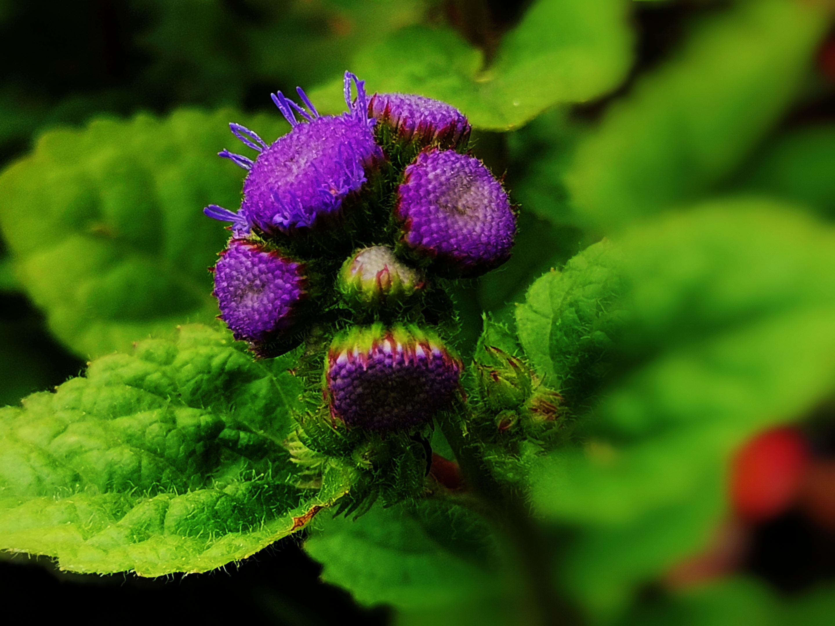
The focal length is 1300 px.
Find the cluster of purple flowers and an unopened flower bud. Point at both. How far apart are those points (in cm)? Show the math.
Cluster of purple flowers: pixel (384, 265), depth ≈ 5.4 cm
Unopened flower bud: pixel (388, 377), depth ≈ 5.3 cm
Difference in the image plane ≈ 0.5 cm
Depth difference = 5.4 - 5.3 = 0.1 cm
Total distance = sqrt(difference in the image plane^2 + depth difference^2) = sqrt(0.5^2 + 0.1^2) = 0.5 cm
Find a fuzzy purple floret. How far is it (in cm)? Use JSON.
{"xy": [304, 165], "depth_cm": 5.5}
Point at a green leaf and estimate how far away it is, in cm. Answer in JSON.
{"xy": [408, 555], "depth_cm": 6.9}
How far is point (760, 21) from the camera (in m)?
0.080
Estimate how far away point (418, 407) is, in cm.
5.4
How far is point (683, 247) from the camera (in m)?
0.049
